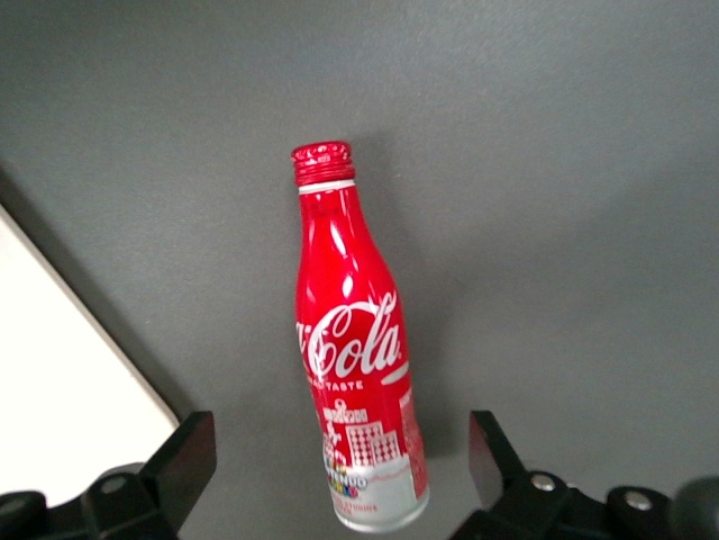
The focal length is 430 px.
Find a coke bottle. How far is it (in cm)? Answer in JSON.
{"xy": [351, 325], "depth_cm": 18.9}
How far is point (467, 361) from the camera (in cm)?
24.2
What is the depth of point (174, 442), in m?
0.118
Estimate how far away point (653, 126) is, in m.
0.216
